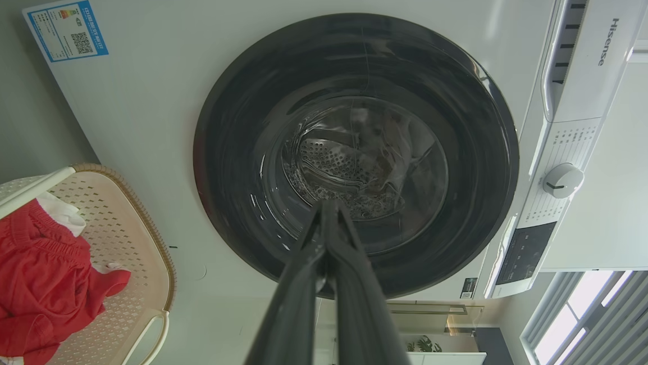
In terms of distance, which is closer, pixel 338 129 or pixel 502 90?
pixel 502 90

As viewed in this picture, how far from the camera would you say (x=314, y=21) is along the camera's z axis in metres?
0.345

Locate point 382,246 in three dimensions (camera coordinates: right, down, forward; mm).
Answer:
(115, 126, 528)

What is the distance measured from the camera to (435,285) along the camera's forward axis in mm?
548

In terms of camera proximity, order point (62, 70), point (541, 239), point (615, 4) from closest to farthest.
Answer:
point (615, 4), point (62, 70), point (541, 239)

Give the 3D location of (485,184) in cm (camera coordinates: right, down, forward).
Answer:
(23.7, 0.4, 39.8)

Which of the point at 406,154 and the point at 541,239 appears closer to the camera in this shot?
the point at 406,154

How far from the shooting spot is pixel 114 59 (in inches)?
15.93

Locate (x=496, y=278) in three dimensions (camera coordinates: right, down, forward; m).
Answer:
(0.377, 0.209, 0.576)

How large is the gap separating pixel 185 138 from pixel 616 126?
28.55 inches

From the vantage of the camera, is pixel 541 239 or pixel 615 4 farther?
pixel 541 239

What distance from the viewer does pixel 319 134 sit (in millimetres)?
477

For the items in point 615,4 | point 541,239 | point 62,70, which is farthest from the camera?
point 541,239

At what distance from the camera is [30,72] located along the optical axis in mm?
417

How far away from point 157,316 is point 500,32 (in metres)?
0.678

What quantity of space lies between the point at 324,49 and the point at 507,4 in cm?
22.6

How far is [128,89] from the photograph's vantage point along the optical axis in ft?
1.388

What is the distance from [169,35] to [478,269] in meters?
0.678

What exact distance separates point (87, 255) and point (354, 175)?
46.9cm

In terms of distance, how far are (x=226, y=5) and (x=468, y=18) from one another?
0.306 metres

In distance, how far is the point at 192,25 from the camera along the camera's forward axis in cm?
37.5

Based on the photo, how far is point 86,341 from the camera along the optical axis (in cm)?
40.5

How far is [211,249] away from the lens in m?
0.565
